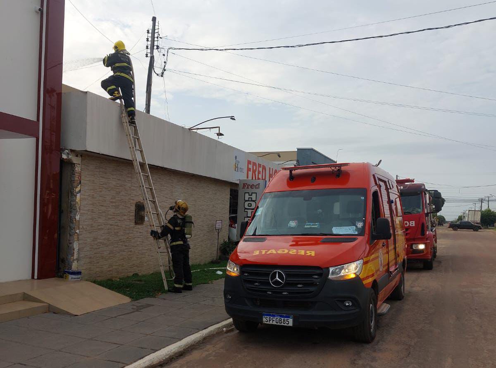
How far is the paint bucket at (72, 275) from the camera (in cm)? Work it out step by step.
Edges: (63, 274), (81, 275)
Physical size ~ 37.1 cm
Apparent size = sqrt((81 - 63)**2 + (275 - 274)**2) = 18 px
Focal length ~ 440 px
Depth = focal length * physical size / apparent size = 440 * 37.1 / 18 = 906.9 cm
